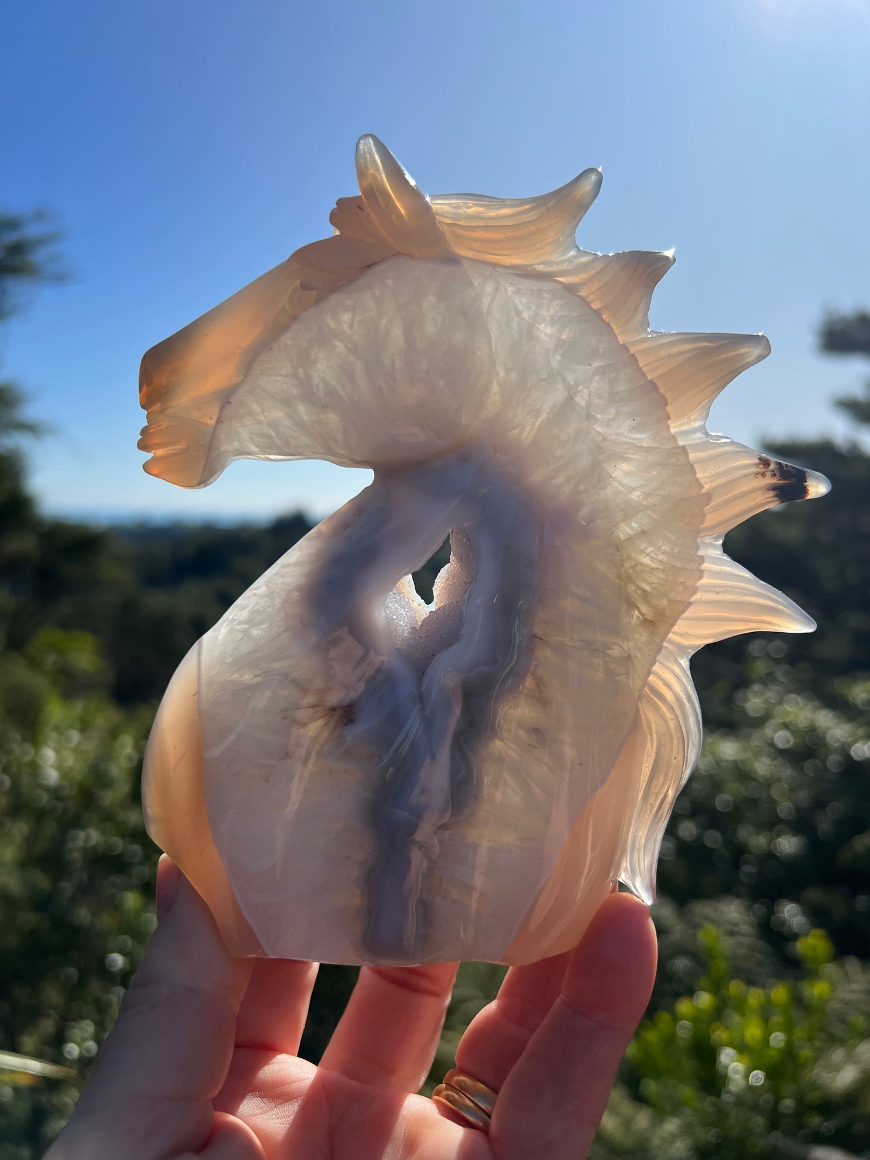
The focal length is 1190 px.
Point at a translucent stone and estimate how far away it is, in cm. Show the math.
Location: (529, 601)
Edges: (390, 961), (518, 201)
Span in pixels = sqrt((518 - 390)^2 + (961 - 201)^2) = 771 px
Real span: about 14.0 cm
Distance from the camera = focal length * real span / span in pixels = 1190 * 14.0 / 771 = 21.6 cm
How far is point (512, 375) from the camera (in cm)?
21.2
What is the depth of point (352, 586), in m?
0.216
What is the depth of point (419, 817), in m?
0.214
